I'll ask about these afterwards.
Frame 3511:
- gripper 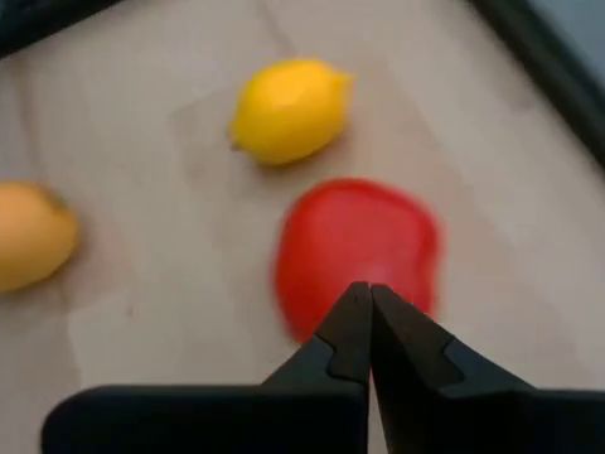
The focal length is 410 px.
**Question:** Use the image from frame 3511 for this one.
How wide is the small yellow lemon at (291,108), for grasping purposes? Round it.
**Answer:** 6 cm

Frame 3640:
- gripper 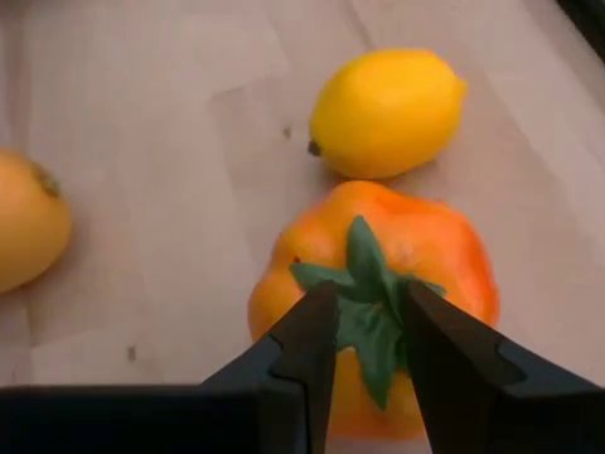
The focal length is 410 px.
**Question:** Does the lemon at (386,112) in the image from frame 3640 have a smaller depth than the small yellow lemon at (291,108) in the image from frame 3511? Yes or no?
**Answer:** yes

